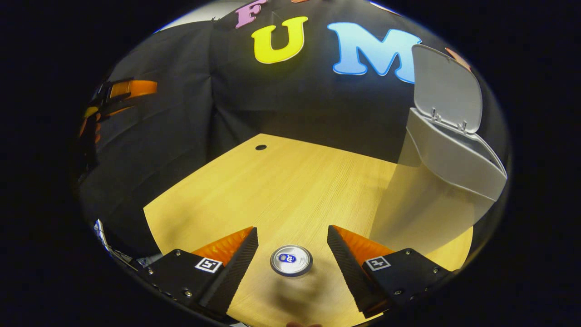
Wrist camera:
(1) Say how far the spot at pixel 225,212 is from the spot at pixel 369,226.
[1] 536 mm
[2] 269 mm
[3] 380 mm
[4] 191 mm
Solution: [3] 380 mm
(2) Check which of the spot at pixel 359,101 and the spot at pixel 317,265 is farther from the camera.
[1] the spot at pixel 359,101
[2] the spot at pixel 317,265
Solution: [1] the spot at pixel 359,101
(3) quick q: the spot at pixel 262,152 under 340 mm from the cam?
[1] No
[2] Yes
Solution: [1] No
